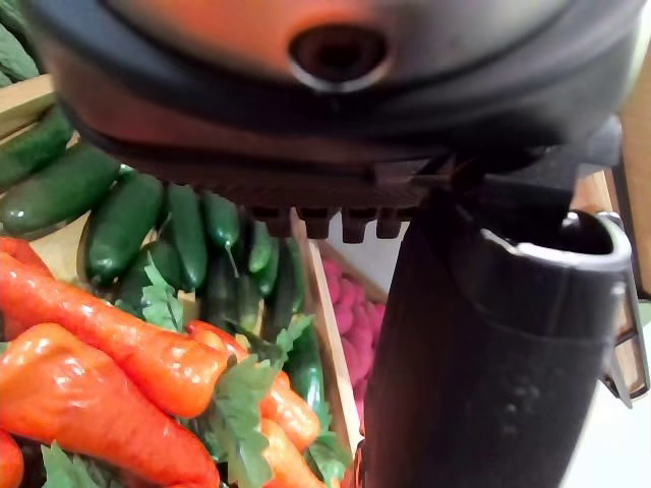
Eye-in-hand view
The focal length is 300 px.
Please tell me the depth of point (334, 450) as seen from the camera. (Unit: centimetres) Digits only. 29.6
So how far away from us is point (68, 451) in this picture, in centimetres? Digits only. 12.9
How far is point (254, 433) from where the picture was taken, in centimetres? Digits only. 19.1
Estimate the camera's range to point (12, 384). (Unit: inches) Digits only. 4.6
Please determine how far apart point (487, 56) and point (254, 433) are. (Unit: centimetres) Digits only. 21.6
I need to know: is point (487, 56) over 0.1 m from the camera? no
